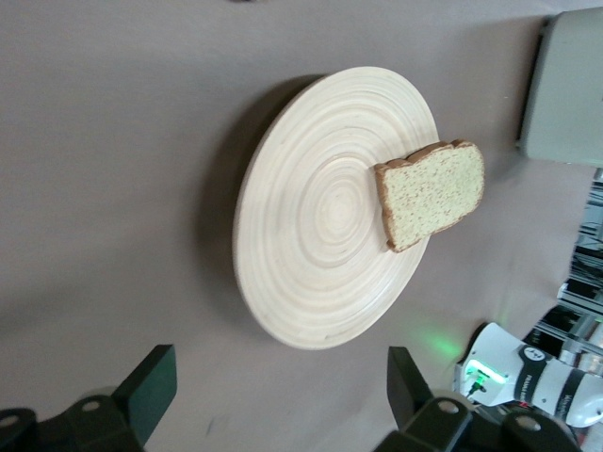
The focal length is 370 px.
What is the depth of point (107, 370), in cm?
30.0
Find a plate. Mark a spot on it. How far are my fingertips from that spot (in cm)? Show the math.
Where the fingertips would meet: at (281, 368), depth ~ 16.4 cm
Plate: at (310, 235), depth ~ 38.4 cm
Forward = object depth - fingertip depth = 38.4 - 16.4 = 22.0 cm
Right of the fingertips ~ 1.7 cm
Down from the fingertips ~ -5.6 cm
Straight-line distance = sqrt(forward**2 + right**2 + down**2) = sqrt(22.0**2 + 1.7**2 + (-5.6)**2) = 22.8 cm
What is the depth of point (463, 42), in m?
0.492
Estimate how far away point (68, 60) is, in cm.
22.6
